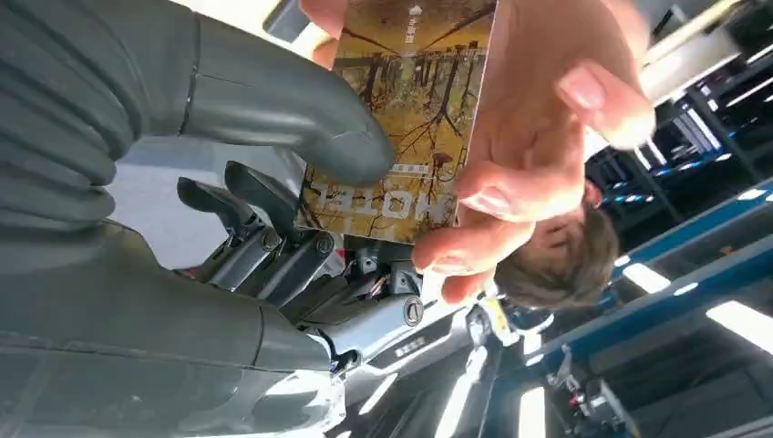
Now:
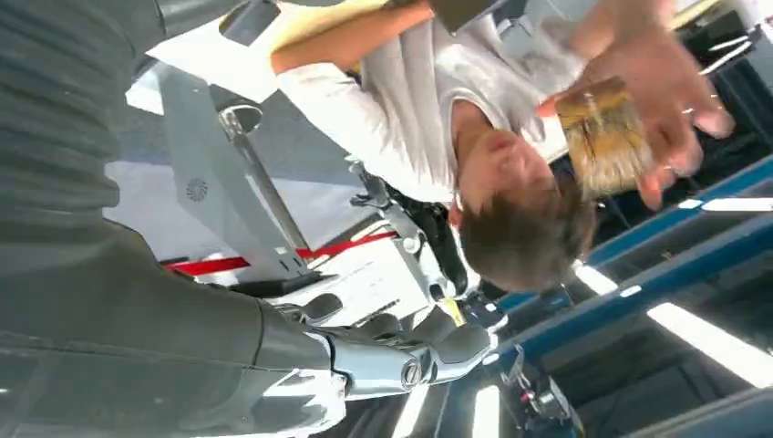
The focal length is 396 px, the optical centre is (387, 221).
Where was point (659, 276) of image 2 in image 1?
[719, 272]
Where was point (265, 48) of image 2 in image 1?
[309, 44]
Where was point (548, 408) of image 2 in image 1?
[599, 411]
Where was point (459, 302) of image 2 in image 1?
[501, 301]
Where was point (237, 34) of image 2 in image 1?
[280, 31]
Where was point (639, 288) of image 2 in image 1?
[696, 285]
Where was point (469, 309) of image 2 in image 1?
[512, 309]
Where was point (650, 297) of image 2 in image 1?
[708, 295]
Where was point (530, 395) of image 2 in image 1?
[580, 398]
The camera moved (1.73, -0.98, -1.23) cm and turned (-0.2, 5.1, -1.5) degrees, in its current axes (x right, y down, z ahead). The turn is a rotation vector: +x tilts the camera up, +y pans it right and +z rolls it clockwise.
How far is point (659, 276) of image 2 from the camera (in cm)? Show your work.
Match in image 1: (719, 272)
Lens distortion: small
Corrected for the turn = (719, 272) rotated by (0.2, -5.1, 1.5) degrees = (662, 275)
Parallax in x = 662 − 659 = 3 px, too small to triangulate
Depth ≈ 341.3 cm
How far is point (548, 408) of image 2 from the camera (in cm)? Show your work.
Match in image 1: (599, 411)
Lens distortion: small
Corrected for the turn = (599, 411) rotated by (0.2, -5.1, 1.5) degrees = (551, 406)
Parallax in x = 551 − 548 = 3 px, too small to triangulate
Depth ≈ 200.2 cm
